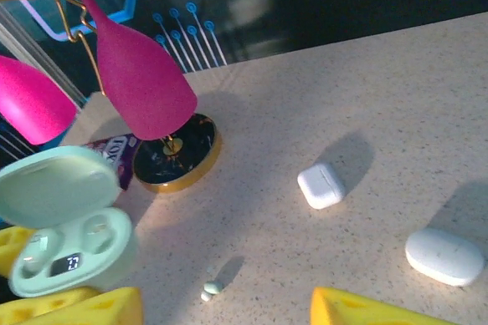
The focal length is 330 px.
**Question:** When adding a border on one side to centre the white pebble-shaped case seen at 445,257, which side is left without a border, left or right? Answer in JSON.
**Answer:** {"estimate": "left"}

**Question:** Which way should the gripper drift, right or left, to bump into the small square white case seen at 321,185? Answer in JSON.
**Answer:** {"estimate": "right"}

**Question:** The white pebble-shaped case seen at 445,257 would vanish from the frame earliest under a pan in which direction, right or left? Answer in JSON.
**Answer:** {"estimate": "left"}

